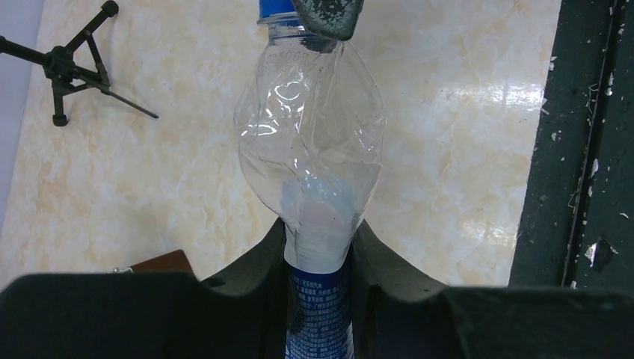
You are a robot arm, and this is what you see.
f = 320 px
| nearer item, point 303,69 vs point 594,308 | Point 594,308. |
| point 275,277 distance from point 594,308 | 0.062 m. |
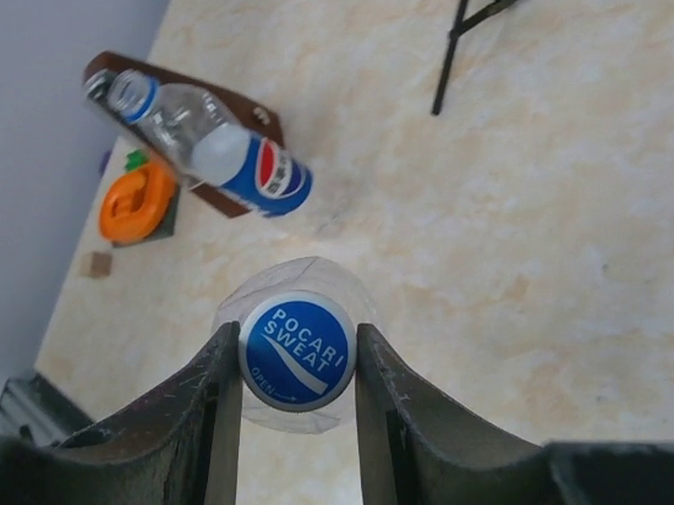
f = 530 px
| nearer item, point 602,137 vs point 240,51 | Point 602,137. |
| point 602,137 distance from point 664,353 | 0.151 m. |
